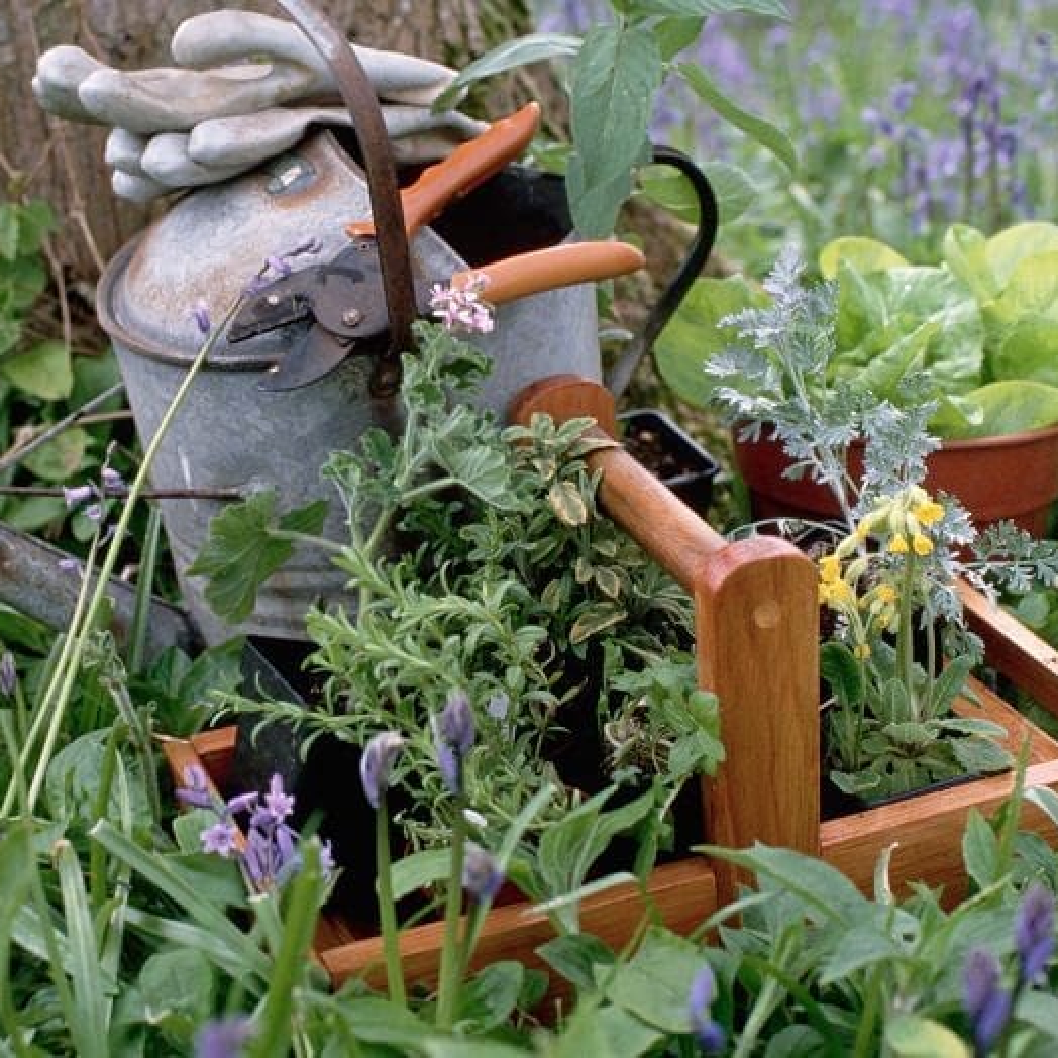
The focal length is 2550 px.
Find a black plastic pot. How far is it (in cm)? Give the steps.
Pixel: (669, 455)
Edges: (622, 412), (711, 497)
Apparent size = sqrt((711 - 622)^2 + (497 - 412)^2) = 123 px
True size: about 7.2 cm
Depth = focal length * true size / apparent size = 2550 * 7.2 / 123 = 149.3 cm
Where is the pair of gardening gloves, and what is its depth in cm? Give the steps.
Pixel: (239, 103)
Edges: (41, 103), (481, 124)
Apparent size = sqrt((481 - 41)^2 + (124 - 103)^2) = 441 px
True size: about 22.2 cm
Depth = focal length * true size / apparent size = 2550 * 22.2 / 441 = 128.4 cm
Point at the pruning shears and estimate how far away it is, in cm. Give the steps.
Pixel: (360, 277)
Edges: (231, 338), (626, 245)
Apparent size = sqrt((626 - 231)^2 + (338 - 245)^2) = 406 px
True size: about 19.3 cm
Depth = focal length * true size / apparent size = 2550 * 19.3 / 406 = 121.2 cm
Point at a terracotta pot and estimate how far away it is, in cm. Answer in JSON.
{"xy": [951, 471], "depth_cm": 134.9}
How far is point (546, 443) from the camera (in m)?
1.204
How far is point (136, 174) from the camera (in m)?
1.307
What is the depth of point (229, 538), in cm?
118.3
